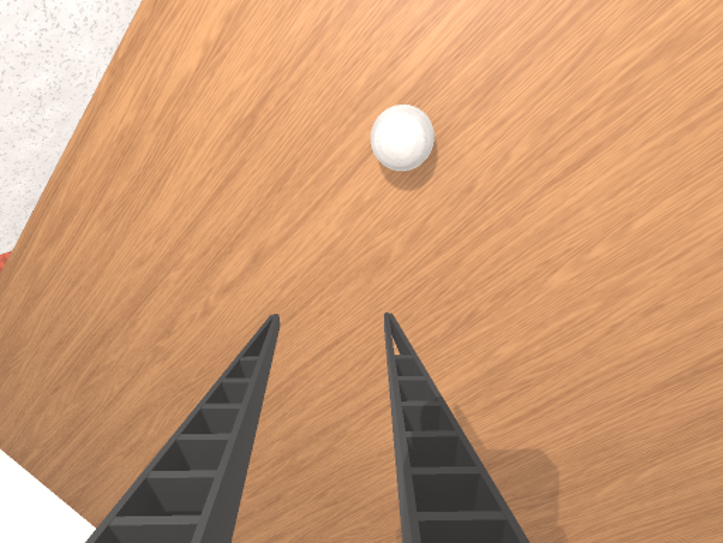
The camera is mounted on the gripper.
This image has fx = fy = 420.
* **depth reading for the surface at (506, 122) (centimeters):** 37
* **straight-line distance the ball at (401, 137) to the surface at (657, 263) (centimeters):** 27
* **the ball at (401, 137) depth value (centimeters):** 35
* **depth at the surface at (267, 492) (centimeters):** 65
* **range to the surface at (657, 125) (centimeters):** 35
* **depth at the surface at (13, 337) (centimeters):** 65
* **direct distance the surface at (13, 337)–the surface at (267, 492) (centimeters):** 47
* **the surface at (20, 354) camera range (centimeters):** 66
